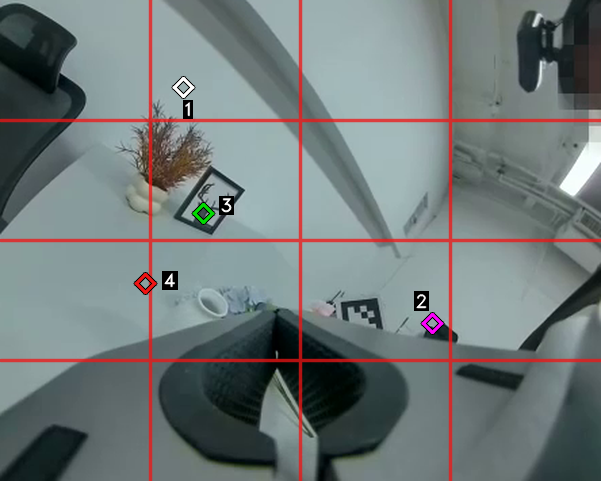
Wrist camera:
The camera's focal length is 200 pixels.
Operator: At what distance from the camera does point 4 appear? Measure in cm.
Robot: 28.4
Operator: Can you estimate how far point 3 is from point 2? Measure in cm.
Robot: 304.7
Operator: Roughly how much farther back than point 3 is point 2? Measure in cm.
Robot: 186.9
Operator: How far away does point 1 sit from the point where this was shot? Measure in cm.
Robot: 56.5
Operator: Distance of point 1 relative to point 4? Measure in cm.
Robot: 73.4
